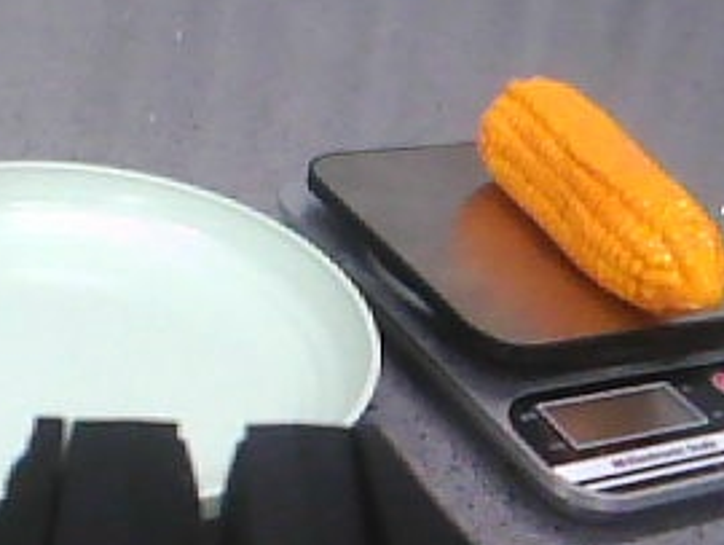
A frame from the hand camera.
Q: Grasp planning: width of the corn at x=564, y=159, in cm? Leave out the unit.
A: 4.7
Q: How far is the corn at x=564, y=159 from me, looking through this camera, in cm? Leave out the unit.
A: 49.4
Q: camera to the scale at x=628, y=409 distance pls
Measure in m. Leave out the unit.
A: 0.425
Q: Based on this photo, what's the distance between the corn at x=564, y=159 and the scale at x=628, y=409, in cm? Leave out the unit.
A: 10.8
